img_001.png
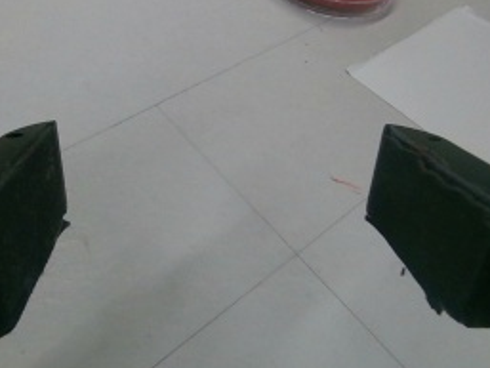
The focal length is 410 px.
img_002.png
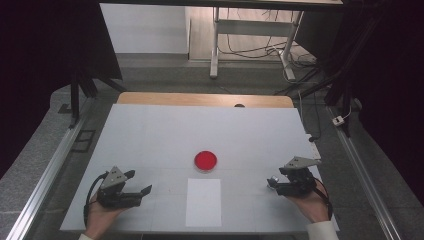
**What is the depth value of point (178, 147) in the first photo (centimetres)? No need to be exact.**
approx. 17 cm

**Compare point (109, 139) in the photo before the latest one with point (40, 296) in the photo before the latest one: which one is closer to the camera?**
point (40, 296) in the photo before the latest one

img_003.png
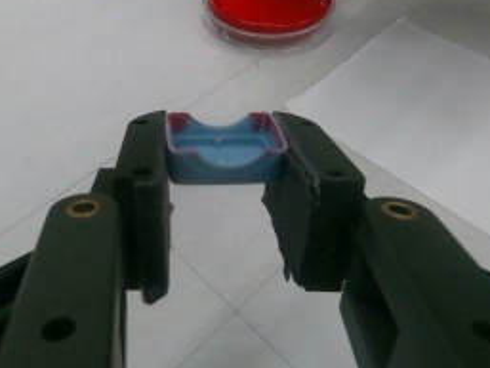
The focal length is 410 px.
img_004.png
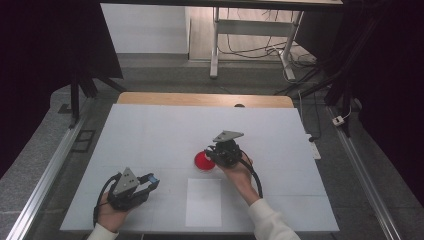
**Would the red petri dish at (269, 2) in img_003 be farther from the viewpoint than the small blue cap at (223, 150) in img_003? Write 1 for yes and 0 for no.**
1

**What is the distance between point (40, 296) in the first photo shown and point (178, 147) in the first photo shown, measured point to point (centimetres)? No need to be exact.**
approx. 8 cm

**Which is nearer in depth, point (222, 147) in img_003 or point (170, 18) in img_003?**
point (222, 147) in img_003

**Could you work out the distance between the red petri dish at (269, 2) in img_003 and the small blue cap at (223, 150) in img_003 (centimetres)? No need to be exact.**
approx. 18 cm

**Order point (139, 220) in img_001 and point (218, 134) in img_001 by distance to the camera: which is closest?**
point (139, 220) in img_001

